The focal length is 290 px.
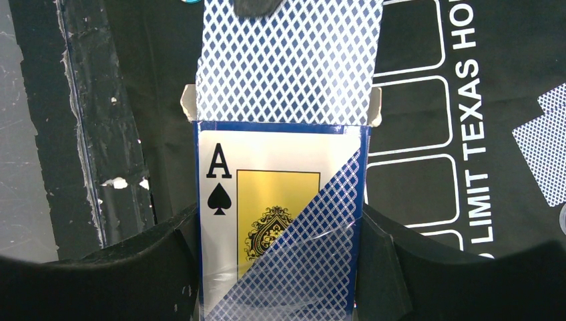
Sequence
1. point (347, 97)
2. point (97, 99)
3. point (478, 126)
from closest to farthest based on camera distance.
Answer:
1. point (347, 97)
2. point (478, 126)
3. point (97, 99)

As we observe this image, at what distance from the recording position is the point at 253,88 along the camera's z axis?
10.3cm

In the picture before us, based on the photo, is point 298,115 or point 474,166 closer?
point 298,115

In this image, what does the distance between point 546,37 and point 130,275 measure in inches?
15.26

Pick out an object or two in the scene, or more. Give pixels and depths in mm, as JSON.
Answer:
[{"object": "blue-backed playing card", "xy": [287, 60], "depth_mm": 102}, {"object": "card box", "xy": [267, 194], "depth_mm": 108}]

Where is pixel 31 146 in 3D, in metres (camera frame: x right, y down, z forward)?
(-0.280, -0.018, 0.318)

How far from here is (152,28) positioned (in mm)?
302

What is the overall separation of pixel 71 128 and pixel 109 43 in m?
0.100

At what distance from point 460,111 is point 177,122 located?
291 millimetres

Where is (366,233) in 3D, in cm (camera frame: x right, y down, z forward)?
(3.2, 2.7, 11.0)

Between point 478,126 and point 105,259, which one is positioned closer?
point 105,259

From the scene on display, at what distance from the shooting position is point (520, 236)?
292 mm

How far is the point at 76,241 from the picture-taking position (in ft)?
1.057

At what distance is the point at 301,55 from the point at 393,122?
21.8 centimetres

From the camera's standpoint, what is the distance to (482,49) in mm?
282

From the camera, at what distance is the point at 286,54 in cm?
10.1

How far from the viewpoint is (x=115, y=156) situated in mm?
316

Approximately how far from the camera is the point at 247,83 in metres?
0.103
